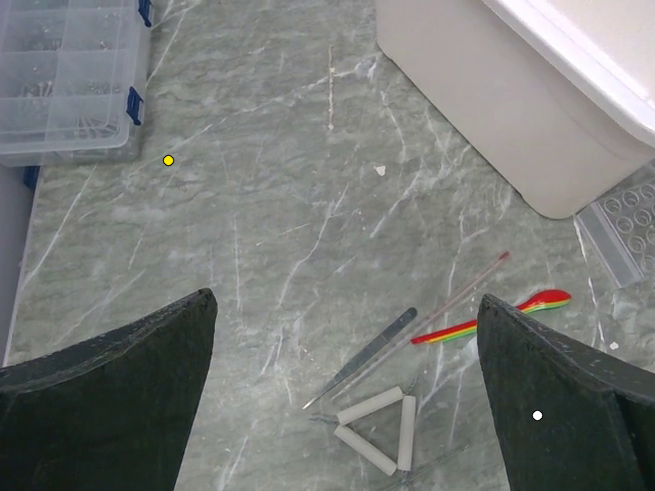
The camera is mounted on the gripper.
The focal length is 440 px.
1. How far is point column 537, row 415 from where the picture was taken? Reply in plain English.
It's roughly 9.2 cm from the lens.
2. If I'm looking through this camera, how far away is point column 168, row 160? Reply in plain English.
44.1 cm from the camera.
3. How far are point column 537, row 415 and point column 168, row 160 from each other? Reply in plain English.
Best guess: 41.9 cm.
